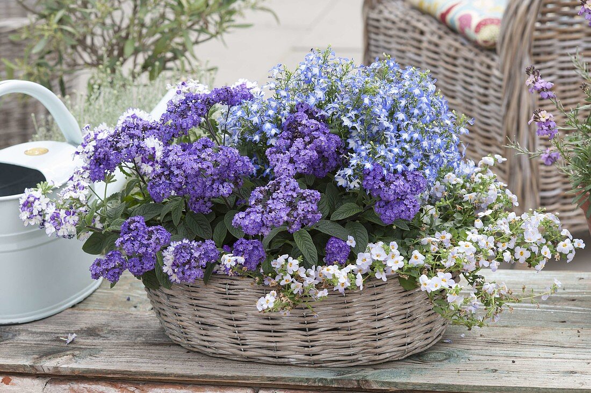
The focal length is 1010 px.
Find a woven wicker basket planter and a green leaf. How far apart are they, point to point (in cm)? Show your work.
Woven wicker basket planter: at (300, 332), depth ≈ 136.3 cm
Green leaf: at (306, 246), depth ≈ 128.8 cm
Gap across the image ≈ 12.1 cm
Depth gap = 136.3 − 128.8 = 7.5 cm
Total distance = √(gap across the image² + depth gap²) = √(12.1² + 7.5²) = 14.2 cm
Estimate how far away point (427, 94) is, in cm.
135.8
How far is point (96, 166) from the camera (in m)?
1.342
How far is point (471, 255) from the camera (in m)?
1.338
